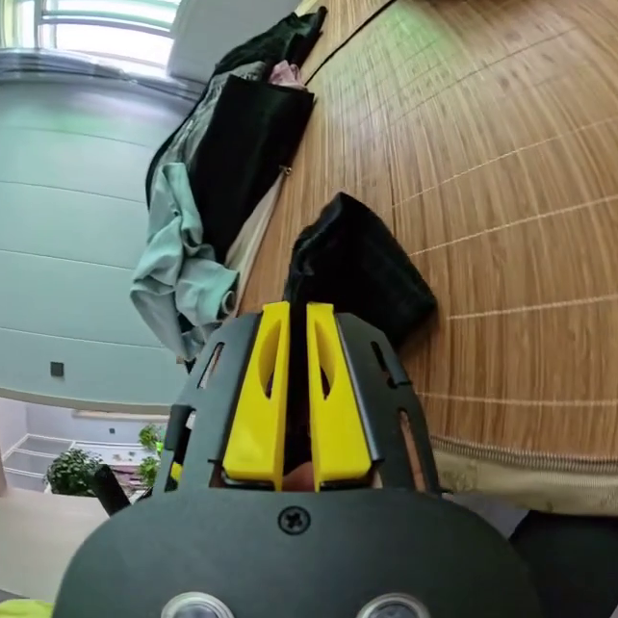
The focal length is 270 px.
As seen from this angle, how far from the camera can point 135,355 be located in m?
2.233

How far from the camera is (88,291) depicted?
199.7 centimetres

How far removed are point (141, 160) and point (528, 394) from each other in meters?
3.410

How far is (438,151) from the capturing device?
1.045 feet

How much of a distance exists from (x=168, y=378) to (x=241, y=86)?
8.269ft

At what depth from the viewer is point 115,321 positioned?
2.139m

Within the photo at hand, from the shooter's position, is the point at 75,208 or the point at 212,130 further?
the point at 75,208

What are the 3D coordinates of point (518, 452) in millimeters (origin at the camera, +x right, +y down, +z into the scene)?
(205, 137, 192)

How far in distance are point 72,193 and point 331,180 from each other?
114.90 inches

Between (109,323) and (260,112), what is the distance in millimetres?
2347

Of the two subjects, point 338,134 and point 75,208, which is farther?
point 75,208

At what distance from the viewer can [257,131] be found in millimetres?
714

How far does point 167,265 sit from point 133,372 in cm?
196.6

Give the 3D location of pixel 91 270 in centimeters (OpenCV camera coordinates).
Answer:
(-204.6, -38.3, 202.9)

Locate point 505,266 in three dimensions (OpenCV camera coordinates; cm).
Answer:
(20.6, -4.5, 23.8)

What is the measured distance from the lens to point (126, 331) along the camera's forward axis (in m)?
2.202

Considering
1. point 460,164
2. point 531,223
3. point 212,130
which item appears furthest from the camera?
point 212,130

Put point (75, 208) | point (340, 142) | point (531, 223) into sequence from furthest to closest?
point (75, 208) > point (340, 142) > point (531, 223)

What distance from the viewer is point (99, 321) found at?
204.7 centimetres

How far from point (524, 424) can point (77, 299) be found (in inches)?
115.13

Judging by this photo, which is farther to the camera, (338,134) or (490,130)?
(338,134)

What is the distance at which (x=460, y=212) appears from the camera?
0.288 meters

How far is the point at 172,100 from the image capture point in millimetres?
2495
